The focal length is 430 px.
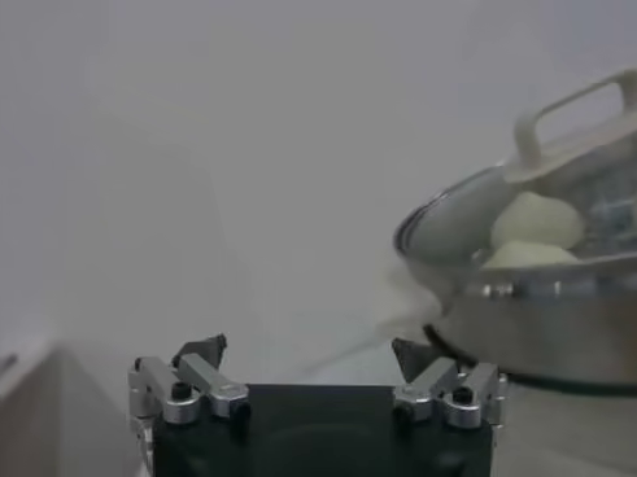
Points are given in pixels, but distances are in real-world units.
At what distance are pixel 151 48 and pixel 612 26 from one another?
572mm

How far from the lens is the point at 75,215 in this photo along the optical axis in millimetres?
546

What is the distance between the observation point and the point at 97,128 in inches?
20.64

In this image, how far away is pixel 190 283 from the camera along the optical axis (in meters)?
0.580

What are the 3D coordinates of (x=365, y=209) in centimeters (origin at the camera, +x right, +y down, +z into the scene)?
(6.2, -3.9, 57.8)

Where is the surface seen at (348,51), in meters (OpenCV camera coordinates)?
(0.036, -0.232, 0.532)

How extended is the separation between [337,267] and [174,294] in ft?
0.755

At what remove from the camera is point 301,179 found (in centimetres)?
56.0

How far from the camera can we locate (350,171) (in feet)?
1.849

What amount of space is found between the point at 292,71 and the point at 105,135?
250 millimetres

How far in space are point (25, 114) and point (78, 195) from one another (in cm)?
11.6

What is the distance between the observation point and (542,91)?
0.560 meters

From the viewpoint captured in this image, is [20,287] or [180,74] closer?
[180,74]

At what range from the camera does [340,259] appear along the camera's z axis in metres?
0.592

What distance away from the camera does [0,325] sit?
569 millimetres

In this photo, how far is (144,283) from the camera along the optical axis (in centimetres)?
57.5

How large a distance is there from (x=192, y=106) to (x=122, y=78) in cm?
9.2

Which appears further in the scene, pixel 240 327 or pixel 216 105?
pixel 240 327

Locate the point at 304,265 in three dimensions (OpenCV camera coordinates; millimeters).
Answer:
(-21, 37, 589)

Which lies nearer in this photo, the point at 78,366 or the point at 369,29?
the point at 369,29
